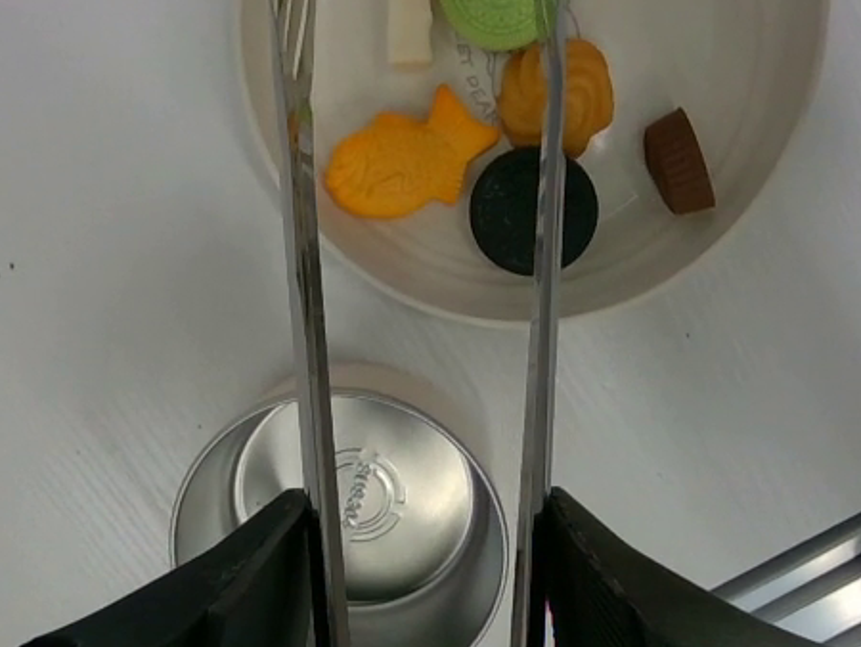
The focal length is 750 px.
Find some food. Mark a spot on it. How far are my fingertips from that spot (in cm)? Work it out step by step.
Where the fingertips would meet: pixel (424, 507), depth ≈ 14.9 cm
Food: pixel (402, 161), depth ≈ 26.7 cm
Ahead = object depth − fingertip depth = 26.7 − 14.9 = 11.8 cm
Right of the fingertips ≈ -0.7 cm
Down from the fingertips ≈ -10.8 cm
Total distance = √(ahead² + right² + down²) = √(11.8² + (-0.7)² + (-10.8)²) = 16.0 cm
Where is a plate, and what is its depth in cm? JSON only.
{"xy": [712, 35], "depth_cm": 26.8}
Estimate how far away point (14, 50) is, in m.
0.28
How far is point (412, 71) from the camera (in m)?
0.27
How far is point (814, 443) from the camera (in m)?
0.31
